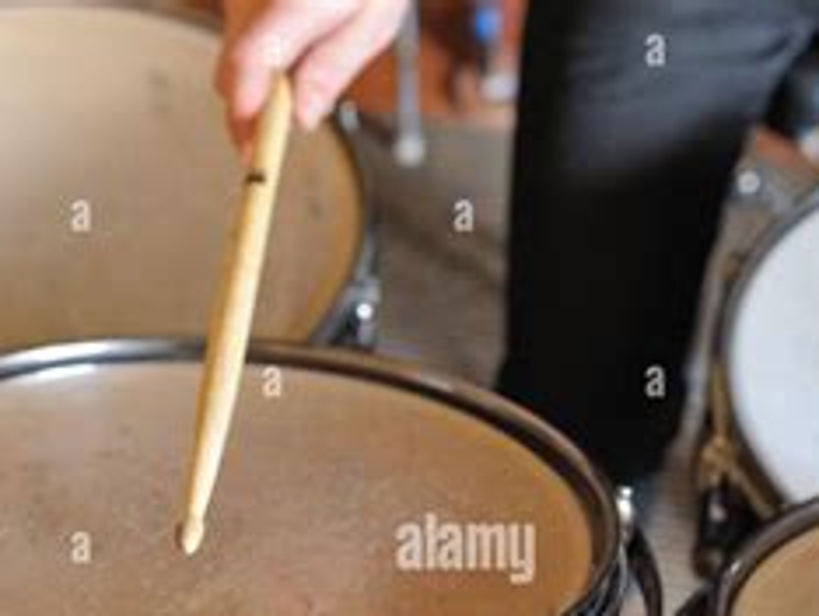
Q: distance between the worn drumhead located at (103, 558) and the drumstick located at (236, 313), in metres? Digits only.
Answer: 0.11
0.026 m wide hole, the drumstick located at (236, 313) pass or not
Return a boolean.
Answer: True
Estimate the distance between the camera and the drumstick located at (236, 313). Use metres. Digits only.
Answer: 1.41
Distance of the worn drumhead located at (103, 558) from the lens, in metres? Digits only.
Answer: 1.41
